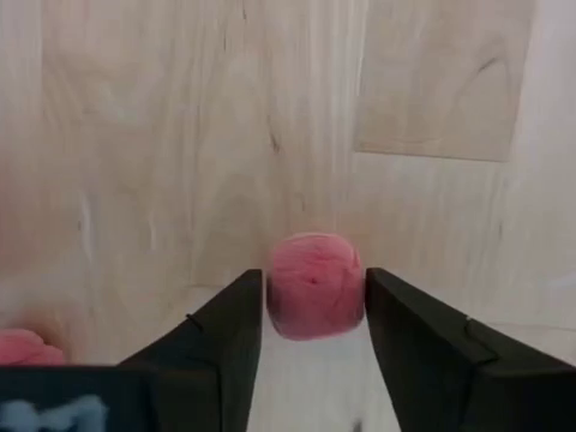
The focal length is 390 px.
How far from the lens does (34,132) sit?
0.374ft

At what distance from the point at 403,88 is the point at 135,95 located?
0.080 meters

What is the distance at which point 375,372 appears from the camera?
0.425ft

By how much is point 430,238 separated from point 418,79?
0.048 meters

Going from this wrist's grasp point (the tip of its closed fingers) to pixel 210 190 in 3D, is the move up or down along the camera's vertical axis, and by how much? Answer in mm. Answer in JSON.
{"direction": "up", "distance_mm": 27}

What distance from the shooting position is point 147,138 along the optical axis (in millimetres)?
115

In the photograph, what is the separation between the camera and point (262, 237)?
12.1 cm

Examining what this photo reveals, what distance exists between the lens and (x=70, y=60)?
0.365 ft

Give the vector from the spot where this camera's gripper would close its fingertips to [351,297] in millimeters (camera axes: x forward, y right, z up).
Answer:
(-4, 10, -3)

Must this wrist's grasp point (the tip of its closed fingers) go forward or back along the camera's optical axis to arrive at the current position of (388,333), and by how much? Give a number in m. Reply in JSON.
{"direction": "back", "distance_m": 0.021}

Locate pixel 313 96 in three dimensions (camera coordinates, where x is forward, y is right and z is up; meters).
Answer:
(0.116, 0.008, 0.035)

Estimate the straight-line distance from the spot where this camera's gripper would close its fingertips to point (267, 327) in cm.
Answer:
2.7

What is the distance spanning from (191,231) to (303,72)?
0.058 meters

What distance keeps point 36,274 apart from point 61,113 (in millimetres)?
51

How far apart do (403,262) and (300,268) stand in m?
0.038

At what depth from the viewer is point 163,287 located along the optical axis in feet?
0.402

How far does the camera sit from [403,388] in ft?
0.267

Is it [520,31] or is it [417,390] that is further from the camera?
[520,31]

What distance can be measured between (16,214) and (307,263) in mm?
91

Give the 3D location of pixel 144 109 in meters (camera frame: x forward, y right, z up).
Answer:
(0.114, -0.043, 0.032)

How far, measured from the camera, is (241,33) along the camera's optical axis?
112 mm

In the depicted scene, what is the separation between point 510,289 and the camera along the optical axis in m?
0.127

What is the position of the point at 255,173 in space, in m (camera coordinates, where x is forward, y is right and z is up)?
(0.118, -0.010, 0.013)

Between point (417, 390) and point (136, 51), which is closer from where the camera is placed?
point (417, 390)
